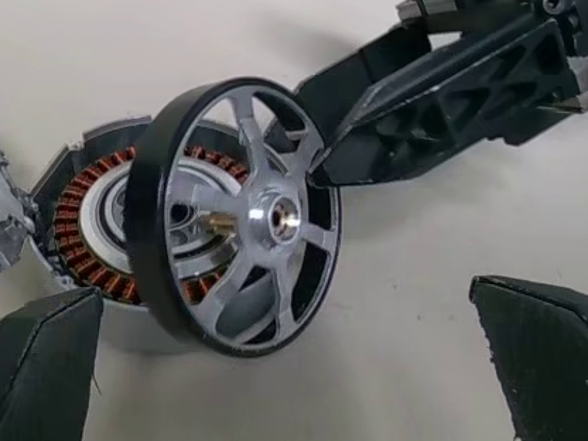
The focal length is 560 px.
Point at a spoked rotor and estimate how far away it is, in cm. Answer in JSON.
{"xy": [279, 222], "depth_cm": 15.5}
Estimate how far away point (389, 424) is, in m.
0.168
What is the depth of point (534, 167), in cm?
25.6
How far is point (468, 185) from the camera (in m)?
0.242
